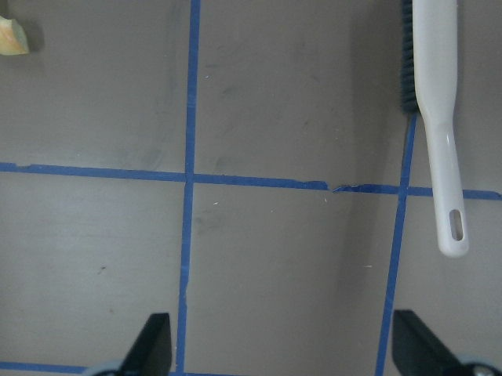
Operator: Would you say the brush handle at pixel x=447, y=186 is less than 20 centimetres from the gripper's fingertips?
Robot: no
